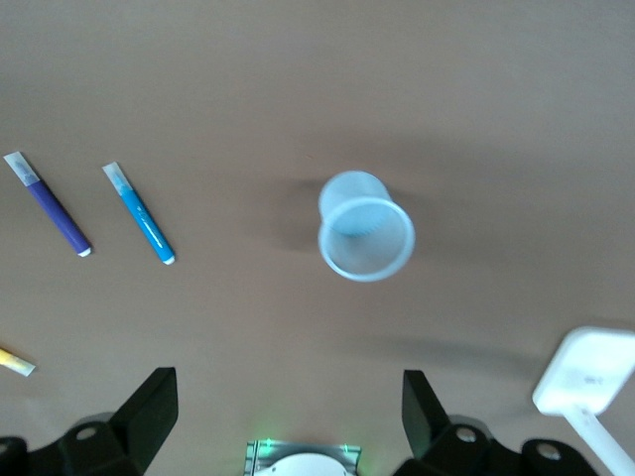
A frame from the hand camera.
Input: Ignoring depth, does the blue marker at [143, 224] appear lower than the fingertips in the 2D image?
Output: No.
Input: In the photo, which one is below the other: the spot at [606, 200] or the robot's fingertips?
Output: The robot's fingertips appear below the spot at [606, 200] in the photo.
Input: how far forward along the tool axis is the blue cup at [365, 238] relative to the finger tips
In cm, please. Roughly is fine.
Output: 30 cm in the pointing direction.
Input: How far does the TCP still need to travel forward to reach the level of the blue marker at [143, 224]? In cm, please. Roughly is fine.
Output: 29 cm in the pointing direction.
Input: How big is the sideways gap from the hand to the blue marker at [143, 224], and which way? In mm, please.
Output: It comes to 192 mm to the left.
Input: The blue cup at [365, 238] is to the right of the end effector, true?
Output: Yes
